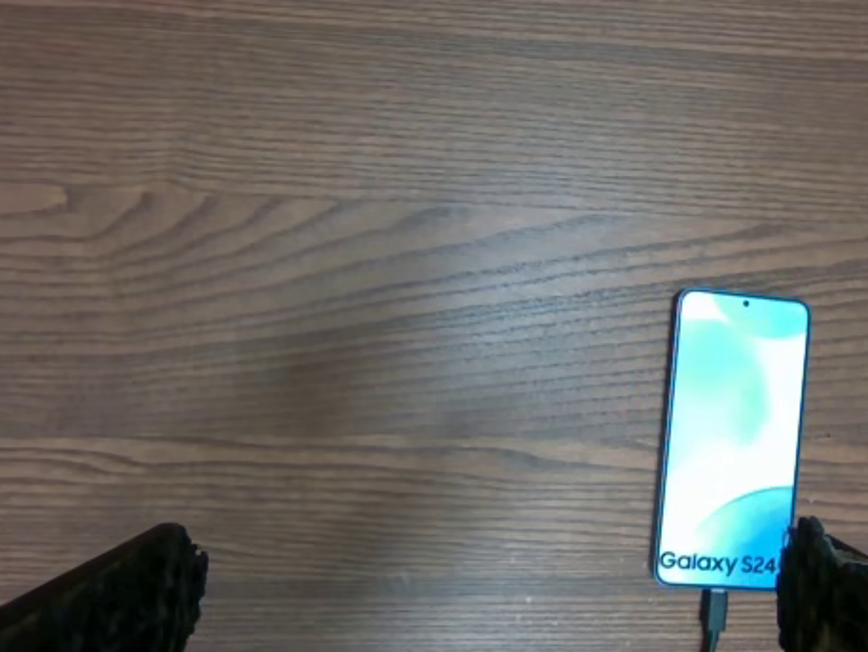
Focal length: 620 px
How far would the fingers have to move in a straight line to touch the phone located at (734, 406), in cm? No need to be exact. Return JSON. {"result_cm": 27}
